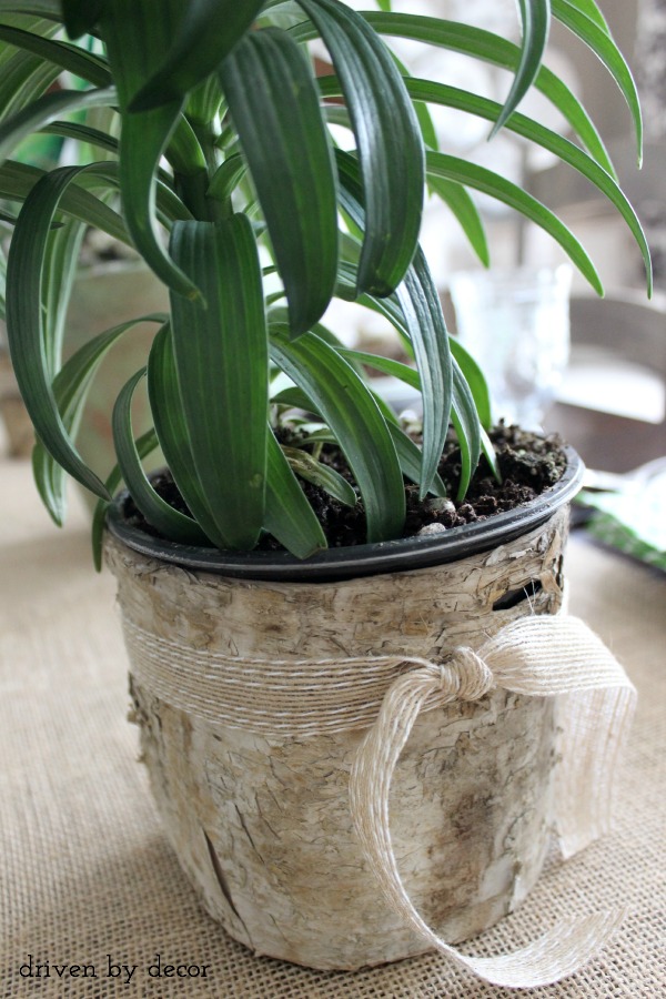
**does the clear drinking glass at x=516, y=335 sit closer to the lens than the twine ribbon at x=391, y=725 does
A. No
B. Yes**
A

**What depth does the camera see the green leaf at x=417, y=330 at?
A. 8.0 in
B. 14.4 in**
B

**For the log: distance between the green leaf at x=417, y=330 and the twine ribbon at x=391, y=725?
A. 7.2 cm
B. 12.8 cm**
B

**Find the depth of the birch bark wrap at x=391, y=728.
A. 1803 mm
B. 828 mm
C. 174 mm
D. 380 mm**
D

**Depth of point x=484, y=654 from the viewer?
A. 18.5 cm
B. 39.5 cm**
B

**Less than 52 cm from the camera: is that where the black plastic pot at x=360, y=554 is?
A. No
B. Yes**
B

